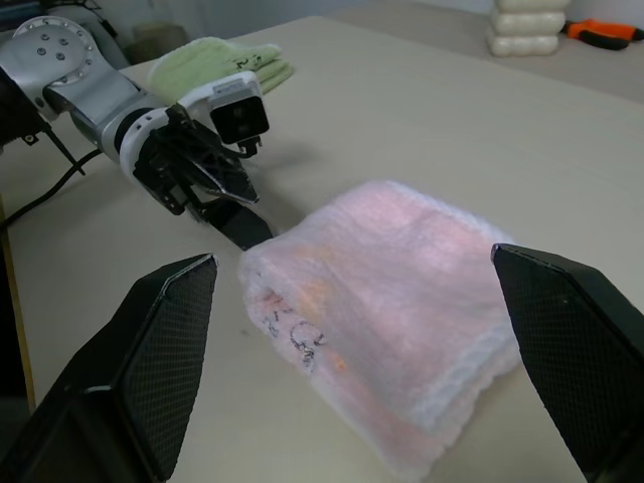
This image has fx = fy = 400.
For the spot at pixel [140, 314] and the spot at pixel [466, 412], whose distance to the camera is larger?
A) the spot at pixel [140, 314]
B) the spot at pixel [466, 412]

B)

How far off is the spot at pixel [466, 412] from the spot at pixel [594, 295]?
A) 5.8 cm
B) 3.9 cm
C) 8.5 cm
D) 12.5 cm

D)

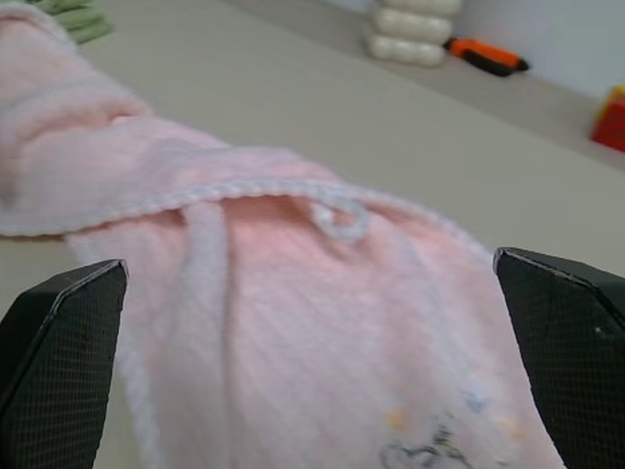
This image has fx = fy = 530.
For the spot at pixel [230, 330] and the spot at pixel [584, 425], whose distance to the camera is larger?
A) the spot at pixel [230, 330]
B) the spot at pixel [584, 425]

A)

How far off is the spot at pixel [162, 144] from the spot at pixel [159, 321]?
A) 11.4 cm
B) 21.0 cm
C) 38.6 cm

A)

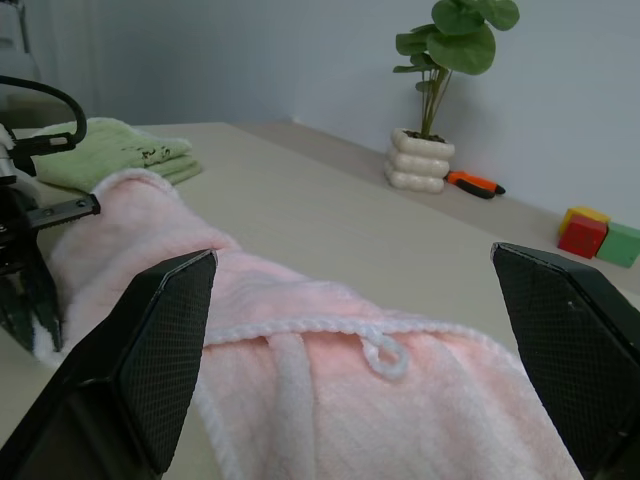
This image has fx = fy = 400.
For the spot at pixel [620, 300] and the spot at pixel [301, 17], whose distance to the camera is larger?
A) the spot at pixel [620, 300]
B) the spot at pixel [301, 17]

B)

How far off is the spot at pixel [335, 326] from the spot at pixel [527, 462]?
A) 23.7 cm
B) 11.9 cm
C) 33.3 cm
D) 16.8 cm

B)

